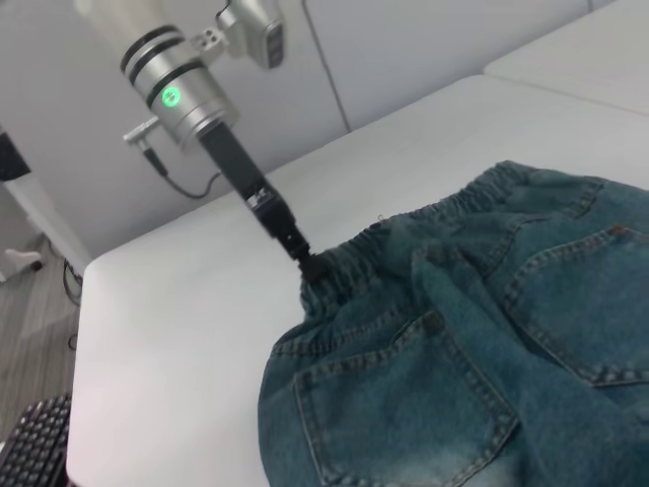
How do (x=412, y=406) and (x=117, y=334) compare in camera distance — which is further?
(x=117, y=334)

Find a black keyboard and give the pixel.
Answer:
[30,446]

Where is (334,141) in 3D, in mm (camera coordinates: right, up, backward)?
(5, 149, -876)

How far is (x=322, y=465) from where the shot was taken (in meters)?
0.362

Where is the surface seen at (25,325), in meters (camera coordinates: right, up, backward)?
(-1.086, -0.284, -2.210)

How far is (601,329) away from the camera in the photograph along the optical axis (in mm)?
387

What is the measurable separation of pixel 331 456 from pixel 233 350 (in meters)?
0.184

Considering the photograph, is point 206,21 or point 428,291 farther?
point 206,21

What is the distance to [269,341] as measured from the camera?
1.700 feet

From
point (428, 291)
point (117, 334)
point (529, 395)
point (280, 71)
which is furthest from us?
point (280, 71)

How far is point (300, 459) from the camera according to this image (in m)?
0.372

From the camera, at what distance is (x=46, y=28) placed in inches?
27.55

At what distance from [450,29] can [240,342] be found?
1.850 ft

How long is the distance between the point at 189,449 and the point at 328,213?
12.51 inches

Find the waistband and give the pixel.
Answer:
[406, 218]

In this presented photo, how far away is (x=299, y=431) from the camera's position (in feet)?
1.289

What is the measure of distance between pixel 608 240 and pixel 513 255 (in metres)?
0.066

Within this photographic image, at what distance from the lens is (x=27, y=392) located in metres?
1.813

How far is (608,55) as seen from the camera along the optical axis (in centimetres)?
76.3
